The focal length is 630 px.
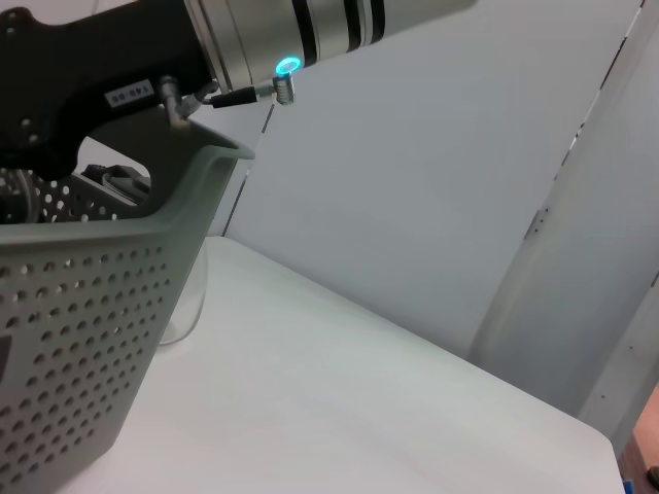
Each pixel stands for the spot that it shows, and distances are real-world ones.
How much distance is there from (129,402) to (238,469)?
0.302 ft

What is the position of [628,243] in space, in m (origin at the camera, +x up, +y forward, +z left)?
(0.010, 0.845, -0.408)

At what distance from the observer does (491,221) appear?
33.37 inches

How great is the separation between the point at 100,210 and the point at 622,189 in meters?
0.691

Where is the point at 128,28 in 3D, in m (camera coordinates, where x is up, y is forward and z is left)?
(0.091, 0.259, 0.079)

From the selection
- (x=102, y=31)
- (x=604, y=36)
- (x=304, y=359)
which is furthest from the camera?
(x=604, y=36)

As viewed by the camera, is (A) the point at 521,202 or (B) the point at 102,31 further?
(A) the point at 521,202

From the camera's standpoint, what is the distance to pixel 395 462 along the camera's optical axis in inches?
19.37

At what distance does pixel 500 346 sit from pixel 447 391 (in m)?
0.244

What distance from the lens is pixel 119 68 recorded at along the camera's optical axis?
0.261 m

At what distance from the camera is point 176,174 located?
1.218ft

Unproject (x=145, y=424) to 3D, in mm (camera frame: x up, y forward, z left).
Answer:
(-112, 405, 113)

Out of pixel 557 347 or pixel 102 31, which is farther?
pixel 557 347

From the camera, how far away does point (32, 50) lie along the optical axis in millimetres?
259

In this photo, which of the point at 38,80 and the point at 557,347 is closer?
the point at 38,80

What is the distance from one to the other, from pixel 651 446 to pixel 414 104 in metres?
3.089

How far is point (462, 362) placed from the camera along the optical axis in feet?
2.662

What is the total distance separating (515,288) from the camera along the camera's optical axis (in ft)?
2.889

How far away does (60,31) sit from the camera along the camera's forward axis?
25.9cm

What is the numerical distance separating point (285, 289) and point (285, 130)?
23.7cm

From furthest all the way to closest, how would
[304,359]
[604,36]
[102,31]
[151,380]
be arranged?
[604,36]
[304,359]
[151,380]
[102,31]

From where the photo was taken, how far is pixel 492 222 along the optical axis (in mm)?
848

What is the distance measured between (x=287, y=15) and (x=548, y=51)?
627 mm
